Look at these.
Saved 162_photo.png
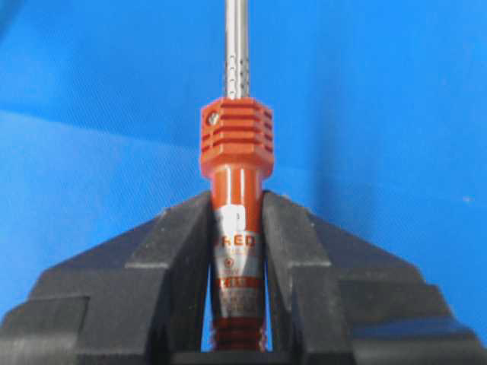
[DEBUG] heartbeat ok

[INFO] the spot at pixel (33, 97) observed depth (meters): 0.243
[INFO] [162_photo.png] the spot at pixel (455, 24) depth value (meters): 0.245
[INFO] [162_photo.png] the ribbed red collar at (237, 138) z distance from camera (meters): 0.148
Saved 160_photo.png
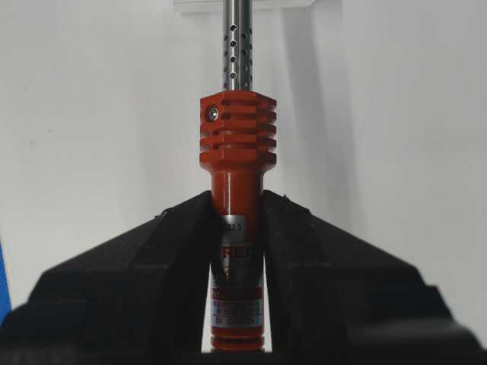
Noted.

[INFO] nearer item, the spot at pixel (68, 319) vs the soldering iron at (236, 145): spot at pixel (68, 319)
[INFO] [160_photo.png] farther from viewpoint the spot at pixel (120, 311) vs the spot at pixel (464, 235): spot at pixel (464, 235)
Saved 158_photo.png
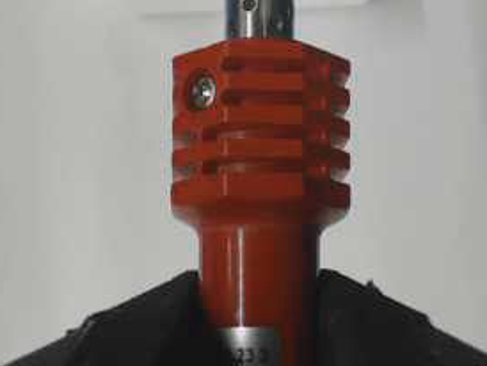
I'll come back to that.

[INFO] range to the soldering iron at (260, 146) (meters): 0.149
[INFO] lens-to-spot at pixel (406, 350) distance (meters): 0.109
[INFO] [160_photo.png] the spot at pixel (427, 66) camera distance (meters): 0.213
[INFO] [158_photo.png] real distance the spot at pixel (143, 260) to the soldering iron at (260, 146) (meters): 0.119
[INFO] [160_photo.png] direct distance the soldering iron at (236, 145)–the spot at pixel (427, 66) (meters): 0.110
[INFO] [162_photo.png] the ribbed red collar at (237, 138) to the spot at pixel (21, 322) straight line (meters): 0.091
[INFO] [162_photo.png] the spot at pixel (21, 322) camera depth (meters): 0.069
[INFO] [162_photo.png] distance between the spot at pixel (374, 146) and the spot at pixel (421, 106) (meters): 0.031
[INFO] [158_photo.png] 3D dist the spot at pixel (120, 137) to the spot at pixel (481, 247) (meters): 0.088
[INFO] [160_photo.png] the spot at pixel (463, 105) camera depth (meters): 0.216
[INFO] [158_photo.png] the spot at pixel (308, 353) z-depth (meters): 0.149
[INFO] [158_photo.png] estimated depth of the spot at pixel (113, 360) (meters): 0.107
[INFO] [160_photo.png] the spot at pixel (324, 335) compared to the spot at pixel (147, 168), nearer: spot at pixel (324, 335)
